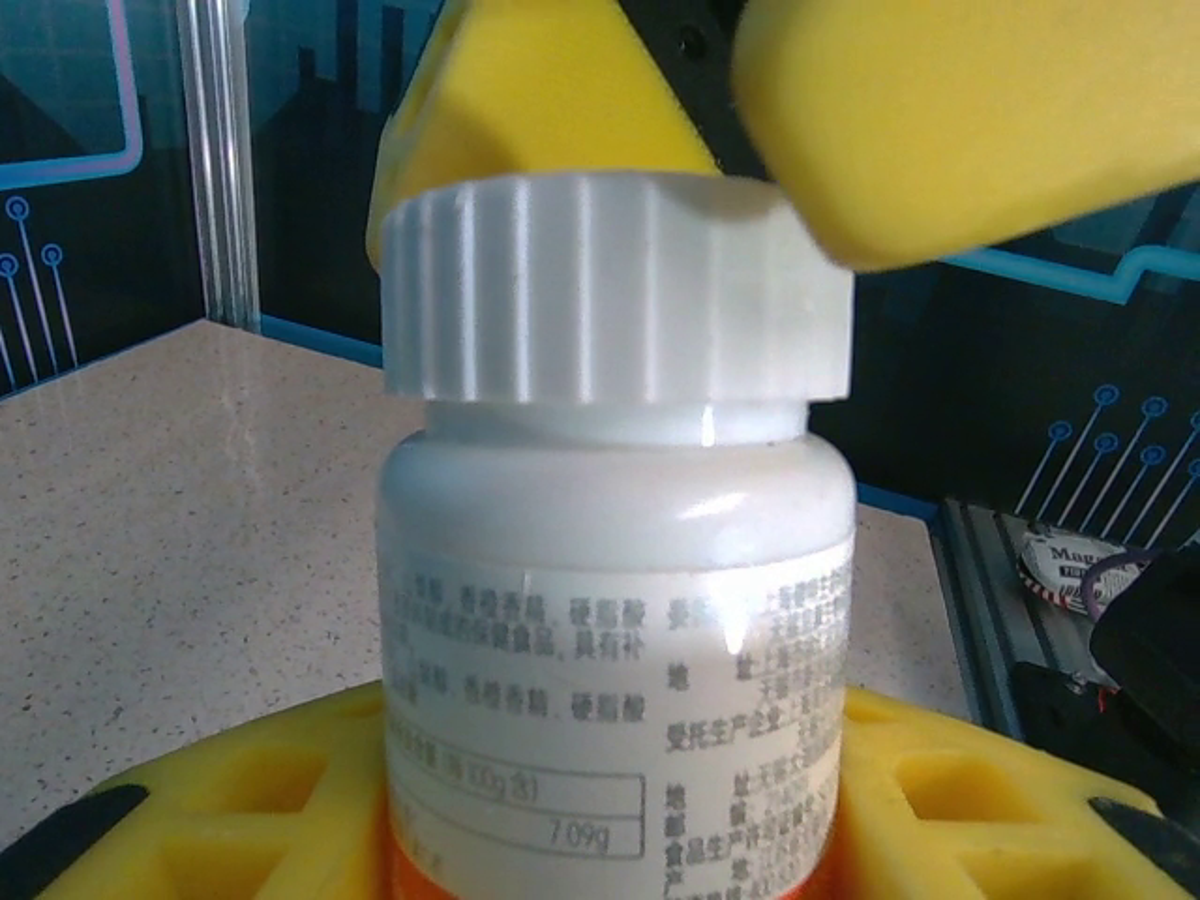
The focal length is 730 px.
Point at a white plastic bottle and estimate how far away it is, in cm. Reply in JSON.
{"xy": [619, 514], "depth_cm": 4.6}
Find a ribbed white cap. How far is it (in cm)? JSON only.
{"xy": [627, 289], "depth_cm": 4.7}
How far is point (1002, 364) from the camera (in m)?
0.588
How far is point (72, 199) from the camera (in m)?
0.578
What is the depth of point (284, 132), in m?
0.673
